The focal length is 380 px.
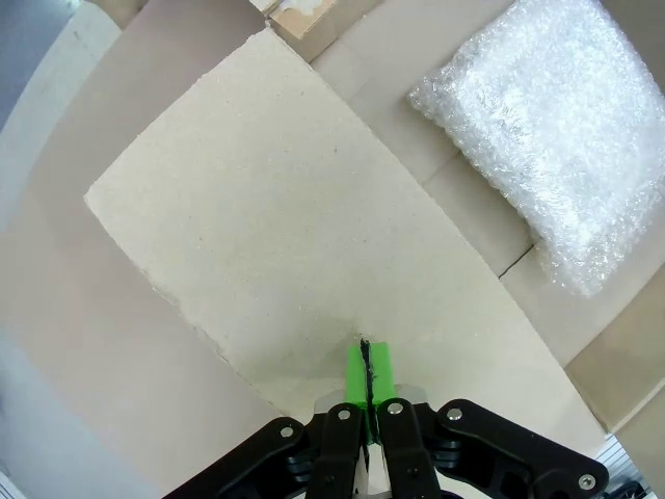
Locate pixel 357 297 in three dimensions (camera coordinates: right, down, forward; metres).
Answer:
(0.010, 0.017, 0.142)

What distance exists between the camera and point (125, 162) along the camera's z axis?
0.130 meters

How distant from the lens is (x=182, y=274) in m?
0.140

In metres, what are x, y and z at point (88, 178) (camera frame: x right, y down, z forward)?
(-0.215, -0.067, 0.282)

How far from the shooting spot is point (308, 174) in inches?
5.16

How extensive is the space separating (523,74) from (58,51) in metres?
0.408

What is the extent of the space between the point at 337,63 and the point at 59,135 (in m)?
0.261

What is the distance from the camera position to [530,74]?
0.224 m

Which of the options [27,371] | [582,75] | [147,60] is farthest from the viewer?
[27,371]

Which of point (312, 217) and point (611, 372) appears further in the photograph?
point (611, 372)

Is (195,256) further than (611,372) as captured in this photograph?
No

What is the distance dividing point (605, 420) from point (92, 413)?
515 mm

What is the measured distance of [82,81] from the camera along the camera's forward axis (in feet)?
0.859

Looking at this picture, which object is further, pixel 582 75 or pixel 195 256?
pixel 582 75

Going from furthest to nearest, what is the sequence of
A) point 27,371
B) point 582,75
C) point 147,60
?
point 27,371, point 147,60, point 582,75

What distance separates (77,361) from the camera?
332 millimetres

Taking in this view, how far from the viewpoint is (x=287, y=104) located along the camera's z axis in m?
0.125

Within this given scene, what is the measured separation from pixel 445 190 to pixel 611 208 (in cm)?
15.0

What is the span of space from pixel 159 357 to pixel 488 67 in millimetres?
365

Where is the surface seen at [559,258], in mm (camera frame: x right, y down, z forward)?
(182, 3, 262)

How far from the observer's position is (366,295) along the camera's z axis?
14.2cm

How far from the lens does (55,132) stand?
275 mm
